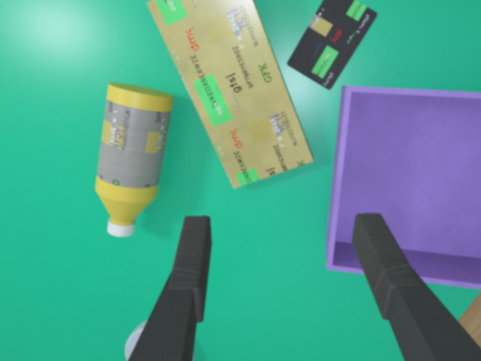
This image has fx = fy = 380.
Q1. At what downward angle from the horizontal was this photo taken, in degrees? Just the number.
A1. 72

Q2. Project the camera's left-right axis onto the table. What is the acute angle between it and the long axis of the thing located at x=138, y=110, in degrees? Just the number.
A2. 77

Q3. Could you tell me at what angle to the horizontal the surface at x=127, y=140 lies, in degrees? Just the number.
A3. 13

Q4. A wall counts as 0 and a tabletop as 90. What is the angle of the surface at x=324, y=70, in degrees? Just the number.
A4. 90

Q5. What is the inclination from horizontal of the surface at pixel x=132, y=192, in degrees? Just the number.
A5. 34

